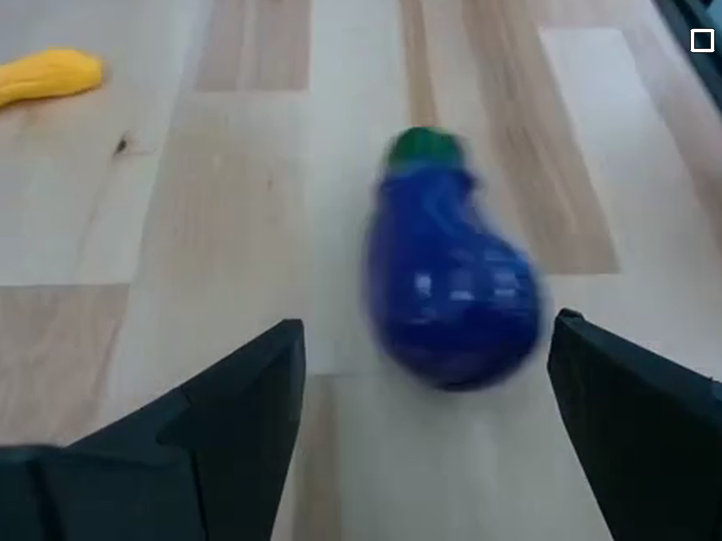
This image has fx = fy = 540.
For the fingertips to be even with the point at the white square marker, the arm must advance 12.8 cm.
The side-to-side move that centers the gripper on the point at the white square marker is 11.8 cm to the right.
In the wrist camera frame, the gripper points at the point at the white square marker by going up.
